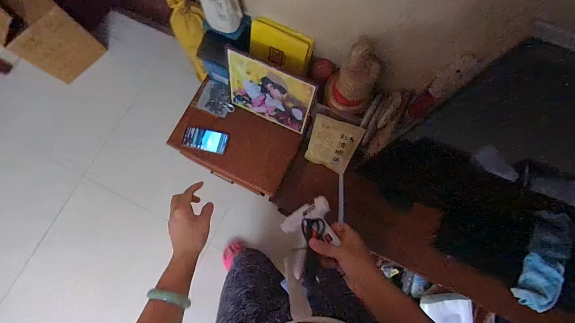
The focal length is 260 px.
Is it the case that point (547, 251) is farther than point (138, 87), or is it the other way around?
point (138, 87)

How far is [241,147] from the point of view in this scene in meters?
0.990

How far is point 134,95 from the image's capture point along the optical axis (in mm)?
1761

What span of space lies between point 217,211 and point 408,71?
3.404 ft

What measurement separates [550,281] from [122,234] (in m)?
2.064

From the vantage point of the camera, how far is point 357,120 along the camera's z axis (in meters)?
0.827

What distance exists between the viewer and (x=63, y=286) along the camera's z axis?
5.243 feet

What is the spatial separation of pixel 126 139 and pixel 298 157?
4.042 ft

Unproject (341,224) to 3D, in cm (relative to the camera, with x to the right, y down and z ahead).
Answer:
(9.3, 10.8, 45.4)

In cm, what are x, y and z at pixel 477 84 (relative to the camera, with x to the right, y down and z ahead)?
(41.7, -16.8, 58.2)

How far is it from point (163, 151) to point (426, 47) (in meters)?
1.647

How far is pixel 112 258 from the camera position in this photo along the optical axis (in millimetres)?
1682

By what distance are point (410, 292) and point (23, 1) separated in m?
2.184

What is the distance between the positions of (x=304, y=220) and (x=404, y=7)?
582 mm

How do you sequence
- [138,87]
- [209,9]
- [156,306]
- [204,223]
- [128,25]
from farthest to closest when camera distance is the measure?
1. [138,87]
2. [128,25]
3. [209,9]
4. [204,223]
5. [156,306]

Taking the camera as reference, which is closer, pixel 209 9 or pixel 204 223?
pixel 204 223

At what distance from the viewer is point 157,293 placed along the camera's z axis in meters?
0.408

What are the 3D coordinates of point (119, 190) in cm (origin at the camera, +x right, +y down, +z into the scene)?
(-103.5, 18.1, 162.7)

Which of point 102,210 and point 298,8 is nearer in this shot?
point 298,8

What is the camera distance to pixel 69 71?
1.557m

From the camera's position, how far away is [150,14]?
1.740 meters

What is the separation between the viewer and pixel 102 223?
162.0 cm

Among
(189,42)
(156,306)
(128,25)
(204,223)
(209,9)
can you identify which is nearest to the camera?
(156,306)
